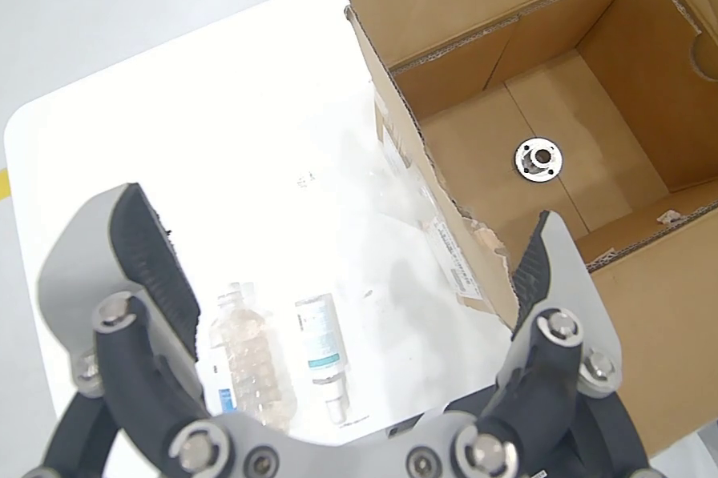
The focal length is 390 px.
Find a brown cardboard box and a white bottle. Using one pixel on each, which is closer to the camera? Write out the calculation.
Brown cardboard box: at (512, 6), depth ≈ 35.1 cm
White bottle: at (316, 314), depth ≈ 43.8 cm
Depths: 35.1 < 43.8
Closer to the camera: brown cardboard box
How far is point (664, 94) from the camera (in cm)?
41.8
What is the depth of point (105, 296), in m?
0.087
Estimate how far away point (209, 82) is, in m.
0.546
